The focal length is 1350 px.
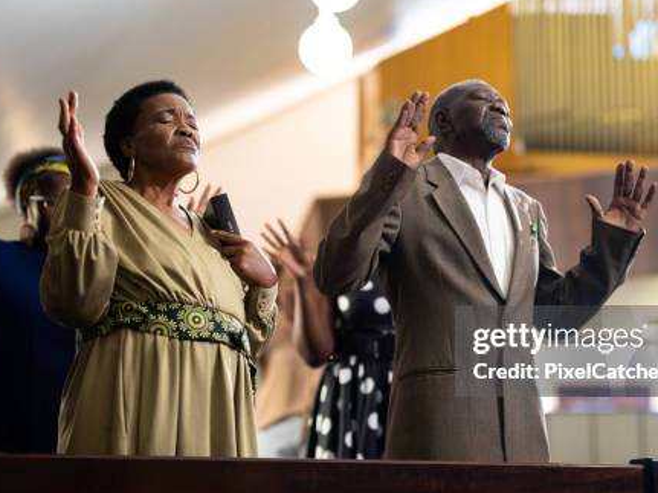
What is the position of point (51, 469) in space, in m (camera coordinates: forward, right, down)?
(1.82, -0.37, 0.30)

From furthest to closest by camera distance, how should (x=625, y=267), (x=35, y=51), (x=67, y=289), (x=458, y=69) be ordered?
(x=458, y=69) → (x=35, y=51) → (x=625, y=267) → (x=67, y=289)

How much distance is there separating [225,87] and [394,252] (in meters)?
4.15

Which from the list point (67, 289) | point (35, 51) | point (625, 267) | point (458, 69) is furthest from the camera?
point (458, 69)

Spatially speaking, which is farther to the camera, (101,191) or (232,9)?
(232,9)

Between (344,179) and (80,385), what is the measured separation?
631 centimetres

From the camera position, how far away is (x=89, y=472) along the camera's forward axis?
1.83m

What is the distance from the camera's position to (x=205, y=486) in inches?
73.6

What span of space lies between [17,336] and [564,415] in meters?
5.80

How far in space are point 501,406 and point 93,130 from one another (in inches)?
142

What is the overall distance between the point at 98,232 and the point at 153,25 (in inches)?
115

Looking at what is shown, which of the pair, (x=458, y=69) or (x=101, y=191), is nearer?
(x=101, y=191)

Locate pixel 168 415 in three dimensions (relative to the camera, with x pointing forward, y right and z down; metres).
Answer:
(2.21, -0.26, 0.28)

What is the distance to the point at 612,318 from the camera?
8.49 feet

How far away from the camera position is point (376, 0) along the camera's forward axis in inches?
249

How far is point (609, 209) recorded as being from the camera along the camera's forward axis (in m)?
2.60

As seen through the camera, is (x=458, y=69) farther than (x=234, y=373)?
Yes

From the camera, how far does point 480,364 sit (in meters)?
2.45

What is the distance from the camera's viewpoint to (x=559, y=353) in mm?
2534

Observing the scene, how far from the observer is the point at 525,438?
2.42 m

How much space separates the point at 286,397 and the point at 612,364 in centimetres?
502

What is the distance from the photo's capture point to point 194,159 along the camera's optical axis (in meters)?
2.42

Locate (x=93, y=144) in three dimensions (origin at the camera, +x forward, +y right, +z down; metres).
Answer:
(5.95, -1.03, -0.45)
